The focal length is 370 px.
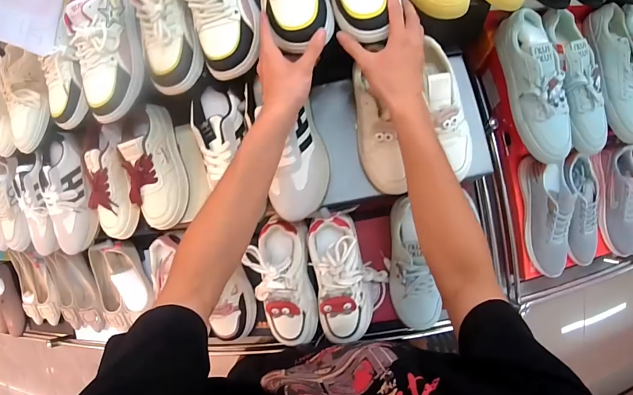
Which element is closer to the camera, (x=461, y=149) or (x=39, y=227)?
(x=461, y=149)

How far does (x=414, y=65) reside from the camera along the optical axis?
43.4 cm

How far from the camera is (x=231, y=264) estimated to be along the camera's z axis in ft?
1.382

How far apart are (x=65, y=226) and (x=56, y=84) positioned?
27.5 centimetres

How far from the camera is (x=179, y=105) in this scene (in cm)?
66.8

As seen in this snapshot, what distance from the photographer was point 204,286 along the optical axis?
393 mm

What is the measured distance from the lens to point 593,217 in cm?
56.9

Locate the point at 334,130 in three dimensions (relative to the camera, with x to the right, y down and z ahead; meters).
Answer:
(0.030, -0.111, 0.607)

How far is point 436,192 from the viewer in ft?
1.376

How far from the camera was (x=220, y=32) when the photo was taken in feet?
1.547

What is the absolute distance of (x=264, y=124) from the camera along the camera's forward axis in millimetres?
423

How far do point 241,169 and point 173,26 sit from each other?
24.7cm

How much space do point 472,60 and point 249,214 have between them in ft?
1.806

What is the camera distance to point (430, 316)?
2.040 feet

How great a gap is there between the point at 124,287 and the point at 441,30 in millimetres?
818

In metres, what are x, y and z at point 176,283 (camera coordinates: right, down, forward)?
(-0.152, 0.097, 0.381)

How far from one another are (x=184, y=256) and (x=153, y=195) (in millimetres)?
244

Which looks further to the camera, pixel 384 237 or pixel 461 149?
pixel 384 237

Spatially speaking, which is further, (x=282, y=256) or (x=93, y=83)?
(x=282, y=256)

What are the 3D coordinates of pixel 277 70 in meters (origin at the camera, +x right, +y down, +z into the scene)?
(-0.047, -0.157, 0.438)

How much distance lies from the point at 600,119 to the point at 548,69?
14.9 cm
